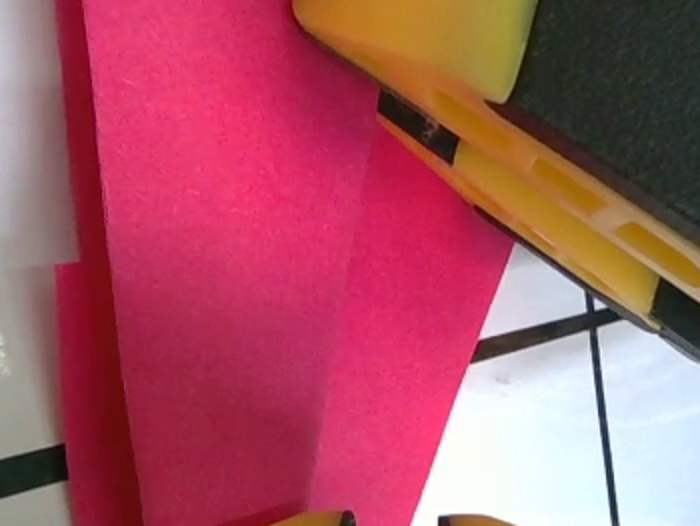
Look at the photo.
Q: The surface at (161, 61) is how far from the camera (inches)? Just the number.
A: 3.6
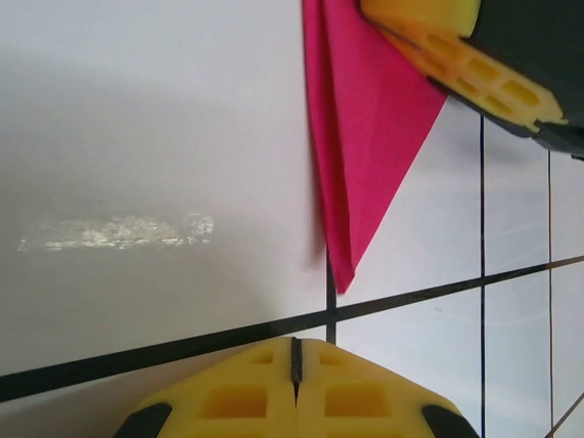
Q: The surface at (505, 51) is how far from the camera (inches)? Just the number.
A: 3.5
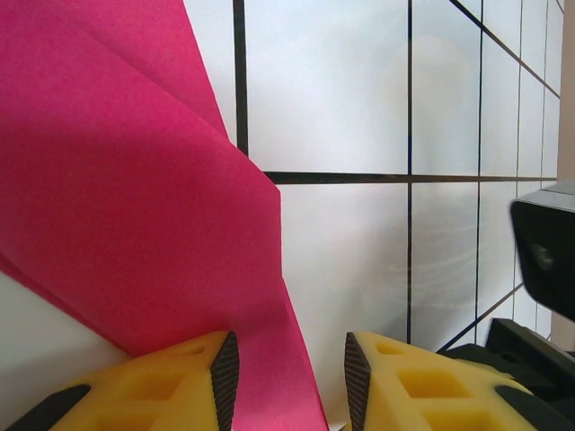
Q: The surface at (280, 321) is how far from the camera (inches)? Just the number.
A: 4.3
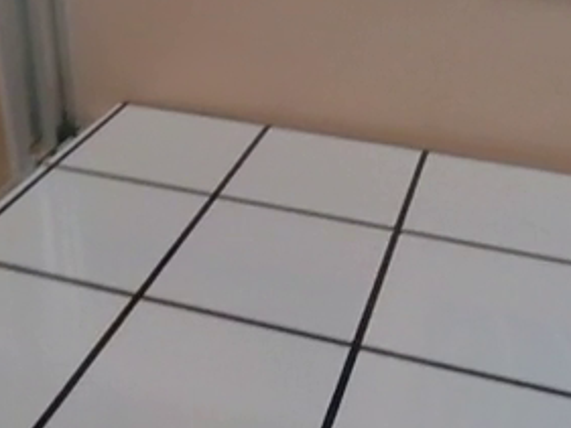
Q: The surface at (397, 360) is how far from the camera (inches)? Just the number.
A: 13.1
